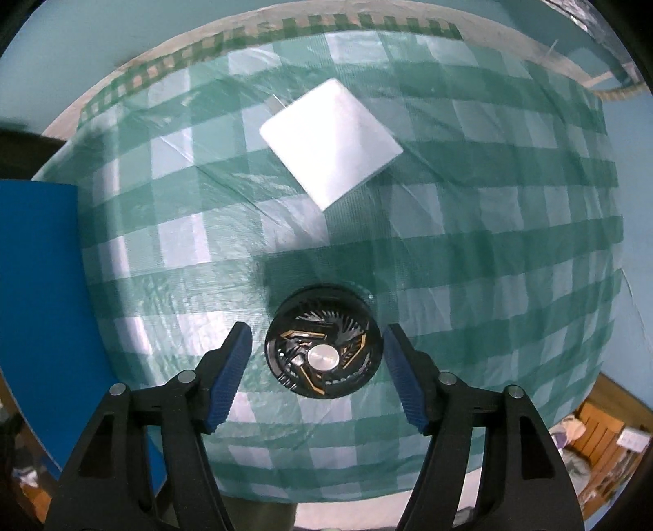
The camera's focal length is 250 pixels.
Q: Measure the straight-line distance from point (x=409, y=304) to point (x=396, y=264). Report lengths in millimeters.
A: around 25mm
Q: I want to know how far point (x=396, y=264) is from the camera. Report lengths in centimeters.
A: around 13.6cm
